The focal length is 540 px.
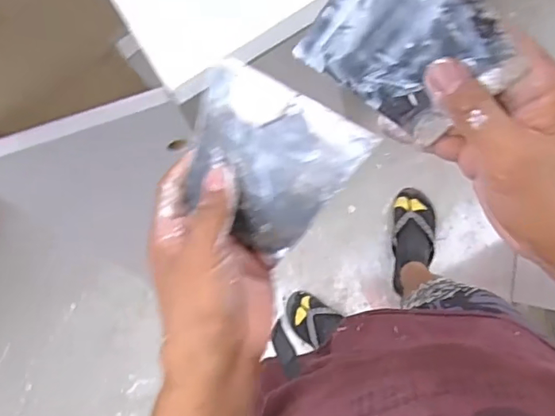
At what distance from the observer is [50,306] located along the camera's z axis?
54.23 inches

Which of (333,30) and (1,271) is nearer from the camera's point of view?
(333,30)

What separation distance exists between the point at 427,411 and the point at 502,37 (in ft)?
0.623

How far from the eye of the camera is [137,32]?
421 mm

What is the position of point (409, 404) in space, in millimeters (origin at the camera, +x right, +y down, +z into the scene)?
(70, 105, 287)

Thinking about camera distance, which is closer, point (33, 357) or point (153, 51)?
point (153, 51)

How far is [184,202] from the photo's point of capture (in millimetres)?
351

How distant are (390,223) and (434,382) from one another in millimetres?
1064

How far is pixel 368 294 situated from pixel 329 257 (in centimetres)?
13.9

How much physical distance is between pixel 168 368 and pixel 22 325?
122.0 centimetres

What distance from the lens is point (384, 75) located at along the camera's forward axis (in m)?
0.306

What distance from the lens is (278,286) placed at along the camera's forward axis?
1.343 meters

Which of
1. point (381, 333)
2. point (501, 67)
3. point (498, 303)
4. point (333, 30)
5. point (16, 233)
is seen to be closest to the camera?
point (501, 67)

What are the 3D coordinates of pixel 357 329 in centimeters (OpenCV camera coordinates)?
(8.6, 13.1, 58.2)

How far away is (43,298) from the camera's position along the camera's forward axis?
1377mm

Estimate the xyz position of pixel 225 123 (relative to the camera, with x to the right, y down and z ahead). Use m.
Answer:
(-0.032, -0.052, 0.332)

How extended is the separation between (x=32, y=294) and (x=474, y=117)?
1345 mm

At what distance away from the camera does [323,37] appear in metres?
0.311

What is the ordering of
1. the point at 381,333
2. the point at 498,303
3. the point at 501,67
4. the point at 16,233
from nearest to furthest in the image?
1. the point at 501,67
2. the point at 381,333
3. the point at 498,303
4. the point at 16,233

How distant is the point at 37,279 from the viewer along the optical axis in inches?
54.01

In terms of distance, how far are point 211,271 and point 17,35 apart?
1.450 feet

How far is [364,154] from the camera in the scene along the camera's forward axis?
1.025 ft

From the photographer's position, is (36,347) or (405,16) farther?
(36,347)
